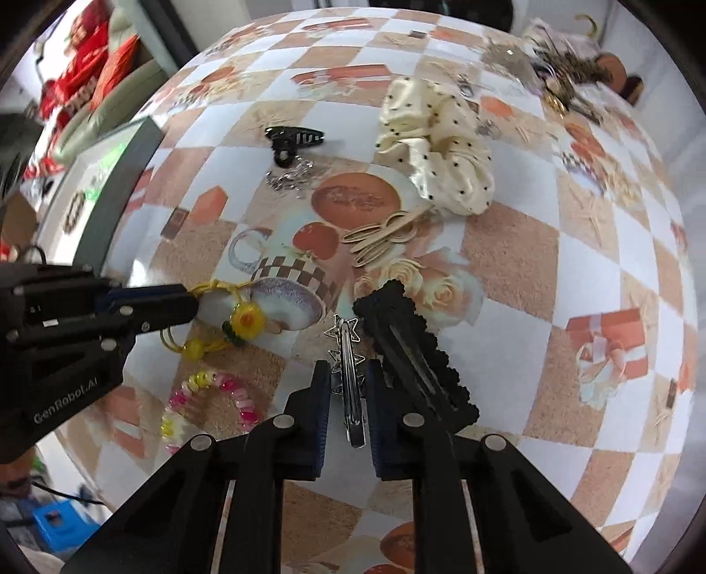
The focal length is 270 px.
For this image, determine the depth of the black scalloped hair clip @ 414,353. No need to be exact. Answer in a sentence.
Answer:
The black scalloped hair clip @ 414,353 is at a depth of 120 millimeters.
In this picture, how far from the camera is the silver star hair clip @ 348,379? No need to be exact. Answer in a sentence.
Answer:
Looking through the camera, the silver star hair clip @ 348,379 is about 121 millimeters away.
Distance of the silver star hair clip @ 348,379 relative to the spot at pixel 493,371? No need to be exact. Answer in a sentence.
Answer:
Taking depth into account, the spot at pixel 493,371 and the silver star hair clip @ 348,379 are 74 millimeters apart.
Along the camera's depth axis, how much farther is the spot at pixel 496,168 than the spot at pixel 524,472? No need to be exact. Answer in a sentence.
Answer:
How much farther the spot at pixel 496,168 is than the spot at pixel 524,472 from the camera: 100 millimeters.
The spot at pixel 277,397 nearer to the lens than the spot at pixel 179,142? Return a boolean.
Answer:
True
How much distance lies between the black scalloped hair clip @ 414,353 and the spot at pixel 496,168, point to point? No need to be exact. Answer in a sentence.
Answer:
From the black scalloped hair clip @ 414,353 to the spot at pixel 496,168 it is 137 millimeters.
